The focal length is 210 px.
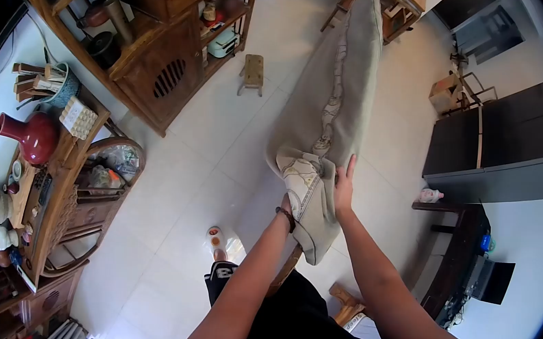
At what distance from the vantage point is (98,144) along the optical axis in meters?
0.651

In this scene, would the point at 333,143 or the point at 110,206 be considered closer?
the point at 333,143

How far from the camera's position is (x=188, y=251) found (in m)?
1.285

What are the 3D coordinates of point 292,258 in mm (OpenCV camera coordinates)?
(61, 247, 549)

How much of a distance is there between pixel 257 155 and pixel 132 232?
3.628 feet

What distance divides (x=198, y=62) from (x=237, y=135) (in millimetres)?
599

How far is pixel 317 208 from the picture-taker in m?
0.521

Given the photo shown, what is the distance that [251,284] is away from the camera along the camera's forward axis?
1.181 ft

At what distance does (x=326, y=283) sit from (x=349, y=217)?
131.5cm

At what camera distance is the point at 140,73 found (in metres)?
0.669

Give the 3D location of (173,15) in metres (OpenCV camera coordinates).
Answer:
(-0.361, -0.572, 0.561)

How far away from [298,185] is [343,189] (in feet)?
0.422

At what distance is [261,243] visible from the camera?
1.488ft

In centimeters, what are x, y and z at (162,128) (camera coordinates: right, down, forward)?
(-71.1, -26.6, 122.6)

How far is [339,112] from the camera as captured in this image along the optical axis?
768mm

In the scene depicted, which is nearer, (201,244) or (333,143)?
(333,143)

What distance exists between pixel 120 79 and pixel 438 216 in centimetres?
255.5

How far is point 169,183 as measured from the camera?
1336 mm

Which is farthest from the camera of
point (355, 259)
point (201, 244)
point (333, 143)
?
point (201, 244)

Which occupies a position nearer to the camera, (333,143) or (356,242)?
(356,242)

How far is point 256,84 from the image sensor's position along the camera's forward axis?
1.282 m

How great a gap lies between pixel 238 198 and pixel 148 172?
663 millimetres

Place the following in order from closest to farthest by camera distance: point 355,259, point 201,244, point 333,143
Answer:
point 355,259
point 333,143
point 201,244
